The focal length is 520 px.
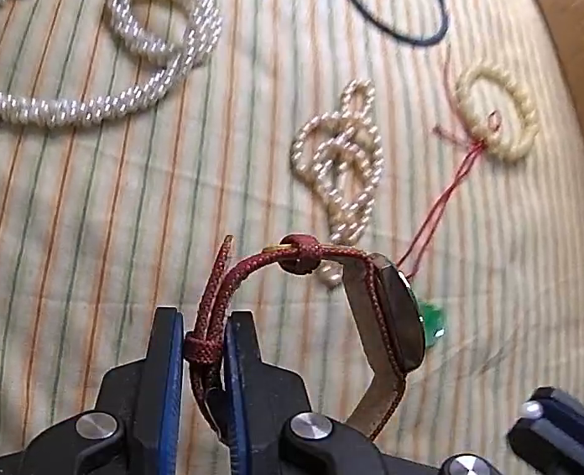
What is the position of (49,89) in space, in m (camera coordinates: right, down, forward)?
(-0.086, -0.053, 0.167)

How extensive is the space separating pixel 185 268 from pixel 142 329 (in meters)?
0.03

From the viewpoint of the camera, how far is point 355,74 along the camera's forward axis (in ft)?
0.74

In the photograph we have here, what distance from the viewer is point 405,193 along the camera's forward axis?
22.0 cm

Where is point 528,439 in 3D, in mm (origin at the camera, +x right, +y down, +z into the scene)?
(81, 67, 151)

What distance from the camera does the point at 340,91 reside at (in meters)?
0.22

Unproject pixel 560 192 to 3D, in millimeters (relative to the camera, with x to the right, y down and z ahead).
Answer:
(156, -22, 269)

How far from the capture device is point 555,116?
285 mm

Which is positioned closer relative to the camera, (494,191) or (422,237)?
(422,237)

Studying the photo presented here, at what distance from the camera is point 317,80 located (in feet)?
0.71

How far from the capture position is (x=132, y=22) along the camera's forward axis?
7.15 inches

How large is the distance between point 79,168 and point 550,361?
0.781ft

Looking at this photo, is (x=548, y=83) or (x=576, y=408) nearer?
(x=576, y=408)

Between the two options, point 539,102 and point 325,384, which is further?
point 539,102

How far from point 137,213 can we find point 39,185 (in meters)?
0.04

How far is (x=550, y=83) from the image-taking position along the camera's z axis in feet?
0.96

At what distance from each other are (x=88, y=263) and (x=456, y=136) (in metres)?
0.18

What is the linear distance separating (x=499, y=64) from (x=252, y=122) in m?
0.17

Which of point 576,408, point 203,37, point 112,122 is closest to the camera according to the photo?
point 576,408

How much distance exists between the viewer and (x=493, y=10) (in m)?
0.29

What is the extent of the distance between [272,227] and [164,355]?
0.10 metres

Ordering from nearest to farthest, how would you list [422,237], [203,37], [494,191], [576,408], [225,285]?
[225,285] < [576,408] < [203,37] < [422,237] < [494,191]

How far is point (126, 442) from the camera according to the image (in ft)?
0.26
